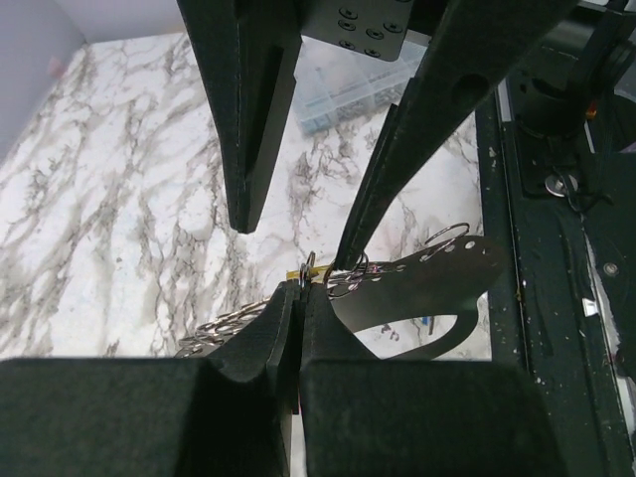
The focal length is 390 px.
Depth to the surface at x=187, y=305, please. 421 mm
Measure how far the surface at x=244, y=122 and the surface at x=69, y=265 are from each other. 476 mm
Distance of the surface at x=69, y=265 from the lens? 482 mm
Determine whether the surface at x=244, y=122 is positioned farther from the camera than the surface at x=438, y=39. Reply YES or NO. YES
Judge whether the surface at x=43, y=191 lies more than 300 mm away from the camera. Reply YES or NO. YES
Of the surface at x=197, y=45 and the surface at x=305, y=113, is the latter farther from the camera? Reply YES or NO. YES
